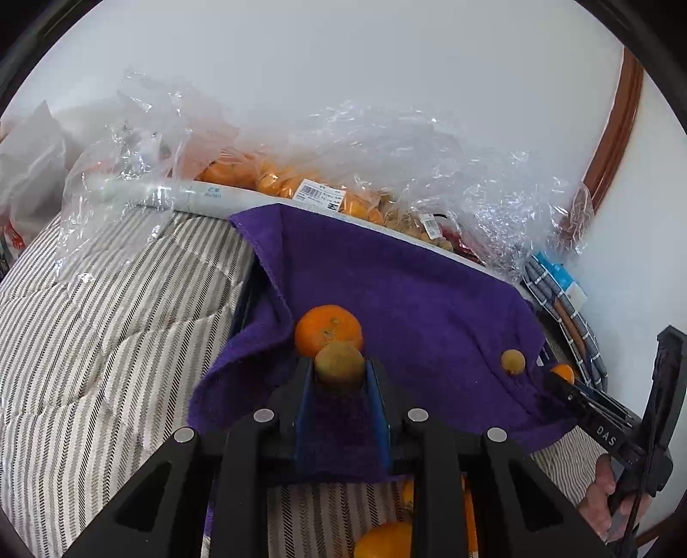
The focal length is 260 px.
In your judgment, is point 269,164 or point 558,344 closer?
point 269,164

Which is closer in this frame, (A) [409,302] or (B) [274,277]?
(B) [274,277]

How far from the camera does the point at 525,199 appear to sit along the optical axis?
0.968ft

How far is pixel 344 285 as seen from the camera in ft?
0.754

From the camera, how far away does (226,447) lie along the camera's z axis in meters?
0.061

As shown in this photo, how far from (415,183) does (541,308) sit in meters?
0.292

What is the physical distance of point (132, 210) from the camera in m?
0.207

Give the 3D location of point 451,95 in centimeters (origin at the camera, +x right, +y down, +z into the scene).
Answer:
(18.0, -32.5, 30.1)

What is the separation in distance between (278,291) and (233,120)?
11.64 inches

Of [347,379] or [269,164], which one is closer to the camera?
[347,379]

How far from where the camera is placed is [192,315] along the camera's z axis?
0.162 m

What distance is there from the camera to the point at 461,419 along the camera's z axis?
16.8cm

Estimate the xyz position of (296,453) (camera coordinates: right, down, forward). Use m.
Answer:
(-0.012, 0.045, 0.066)

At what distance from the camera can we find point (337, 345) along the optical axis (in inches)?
4.71

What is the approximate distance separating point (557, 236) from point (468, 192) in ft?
0.500

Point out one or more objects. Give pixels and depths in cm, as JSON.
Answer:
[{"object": "purple towel", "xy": [386, 279], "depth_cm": 25.6}, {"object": "printed labels", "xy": [320, 195], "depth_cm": 30.4}]

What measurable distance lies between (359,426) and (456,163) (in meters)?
0.379

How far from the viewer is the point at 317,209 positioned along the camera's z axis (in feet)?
0.824
